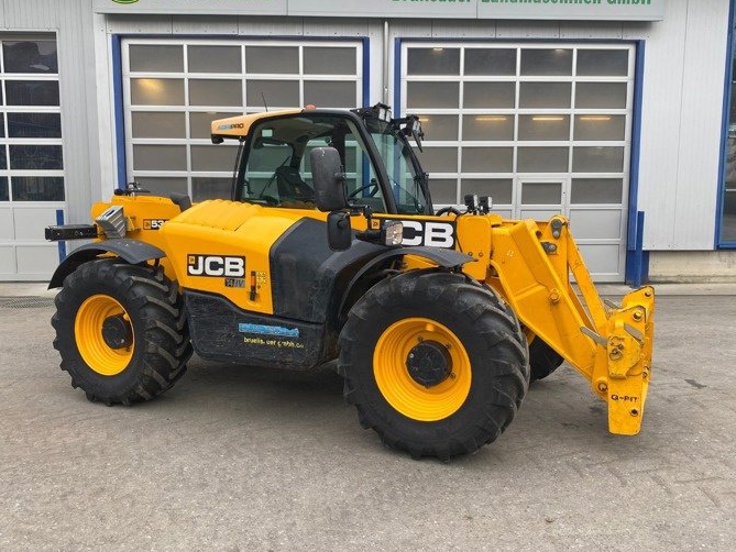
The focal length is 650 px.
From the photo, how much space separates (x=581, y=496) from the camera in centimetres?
351

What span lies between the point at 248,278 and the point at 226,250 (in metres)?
0.26

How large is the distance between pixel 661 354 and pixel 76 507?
5323 mm

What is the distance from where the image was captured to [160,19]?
31.9 ft

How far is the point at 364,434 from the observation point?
433 centimetres

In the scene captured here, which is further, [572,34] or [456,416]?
[572,34]

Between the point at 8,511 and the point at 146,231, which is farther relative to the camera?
the point at 146,231

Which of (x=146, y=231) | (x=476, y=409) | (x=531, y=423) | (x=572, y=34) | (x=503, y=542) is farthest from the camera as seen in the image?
(x=572, y=34)

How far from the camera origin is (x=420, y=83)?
398 inches

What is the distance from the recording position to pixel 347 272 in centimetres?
430

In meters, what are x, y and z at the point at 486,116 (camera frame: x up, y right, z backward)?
(2.54, 1.89, -10.26)

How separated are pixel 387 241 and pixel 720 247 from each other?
27.7ft

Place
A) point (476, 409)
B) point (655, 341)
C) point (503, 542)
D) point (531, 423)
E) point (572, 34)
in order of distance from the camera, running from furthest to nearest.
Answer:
point (572, 34)
point (655, 341)
point (531, 423)
point (476, 409)
point (503, 542)

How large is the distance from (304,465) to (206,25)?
795 centimetres

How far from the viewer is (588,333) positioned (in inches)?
156

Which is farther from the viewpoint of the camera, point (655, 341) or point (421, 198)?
point (655, 341)

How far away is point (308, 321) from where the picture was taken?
4.27m

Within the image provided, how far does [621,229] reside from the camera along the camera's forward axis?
413 inches

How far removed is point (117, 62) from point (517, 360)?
8525 mm

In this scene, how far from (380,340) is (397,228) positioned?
0.70 m

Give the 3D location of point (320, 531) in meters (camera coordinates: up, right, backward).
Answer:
(-1.23, -0.23, -3.19)

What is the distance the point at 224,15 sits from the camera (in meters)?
9.70

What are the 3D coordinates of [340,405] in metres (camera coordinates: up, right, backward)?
(-0.96, -0.21, -4.89)
